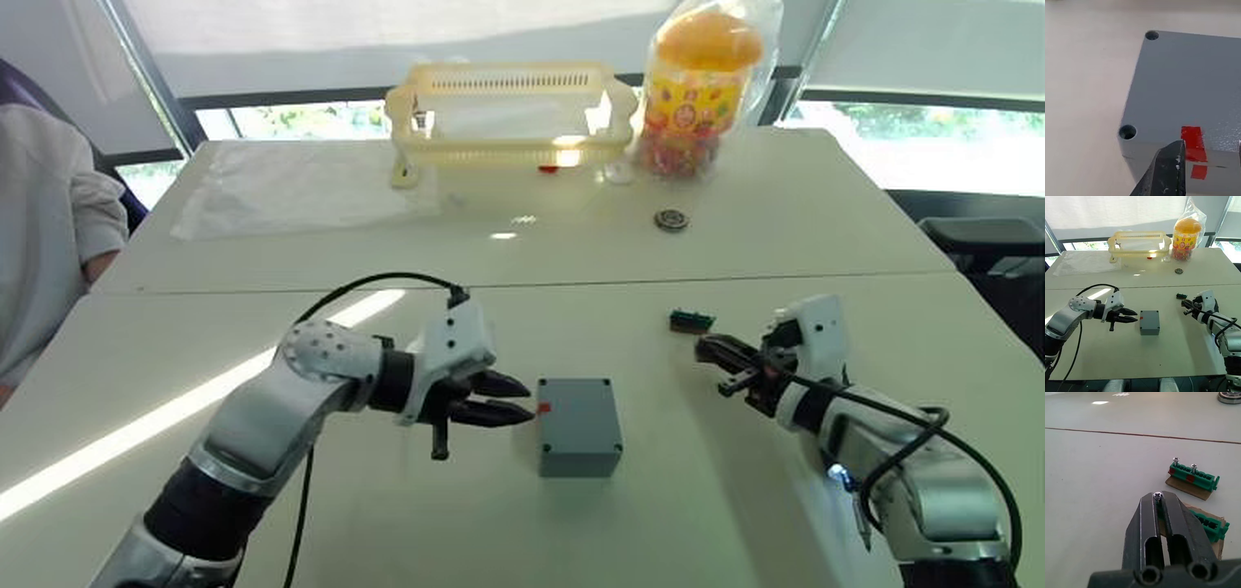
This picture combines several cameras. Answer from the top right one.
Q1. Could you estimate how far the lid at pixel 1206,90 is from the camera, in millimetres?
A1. 142 millimetres

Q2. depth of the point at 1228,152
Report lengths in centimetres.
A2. 12.2 centimetres

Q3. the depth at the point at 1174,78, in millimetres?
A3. 149 millimetres

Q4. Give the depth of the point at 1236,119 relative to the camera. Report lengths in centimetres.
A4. 13.0 centimetres

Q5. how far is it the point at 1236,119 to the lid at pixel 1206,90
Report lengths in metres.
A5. 0.022 metres

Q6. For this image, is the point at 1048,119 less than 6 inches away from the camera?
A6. no

